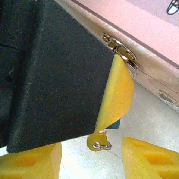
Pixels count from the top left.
Guess how far the point at (72, 58) is from the lens.
Options: 0.05 metres | 0.04 metres | 0.02 metres
0.05 metres
How far is the point at (109, 76) from where the picture was taken?
Options: 0.06 metres | 0.03 metres
0.06 metres
What depth would a depth sensor at the camera report for the point at (176, 9)?
Options: 0.17 metres | 0.28 metres | 0.06 metres | 0.11 metres
0.06 metres
